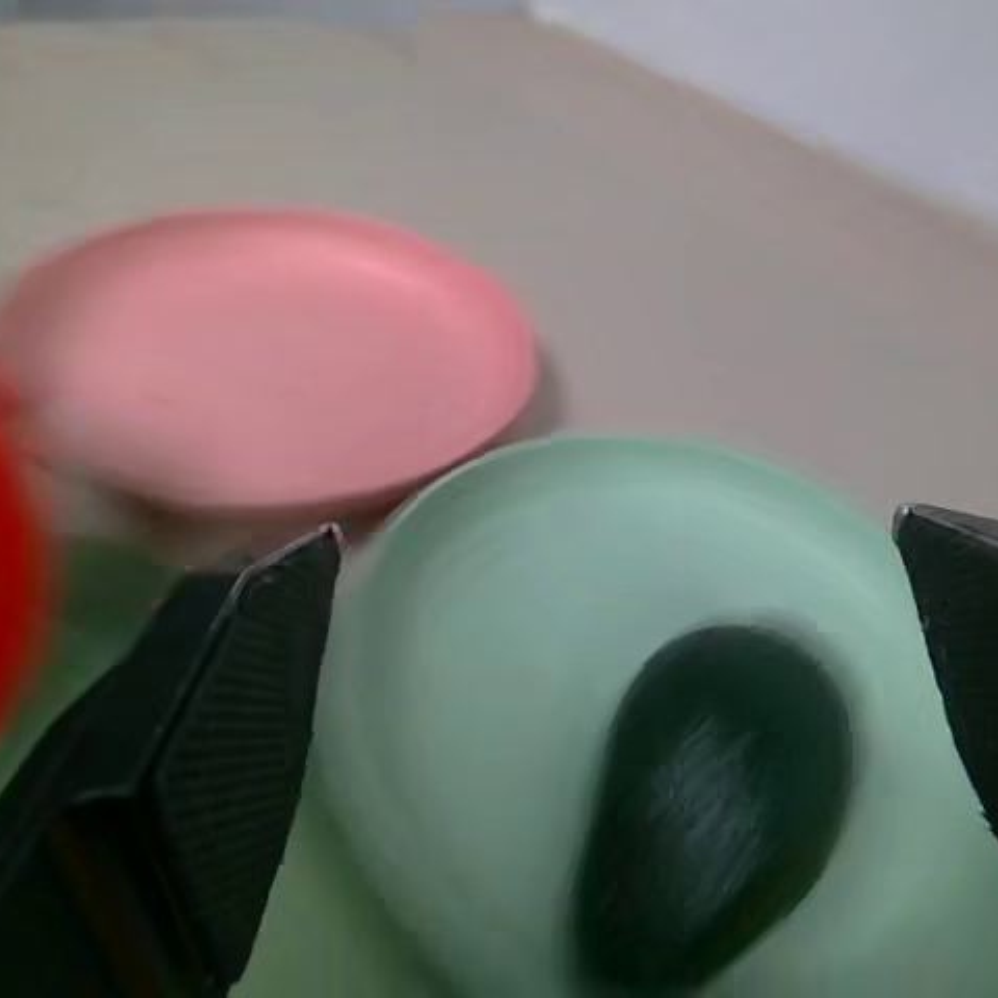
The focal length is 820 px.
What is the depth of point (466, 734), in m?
0.204
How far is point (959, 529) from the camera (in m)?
0.088
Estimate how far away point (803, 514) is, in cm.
28.9
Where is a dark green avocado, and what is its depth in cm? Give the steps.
Pixel: (724, 789)
Endpoints: (599, 788), (832, 842)
Size in pixels = √((832 - 599)² + (842 - 788)²) = 239 px
Actual size ≈ 5.1 cm
Distance = focal length · actual size / size in pixels = 820 · 5.1 / 239 = 17.5 cm
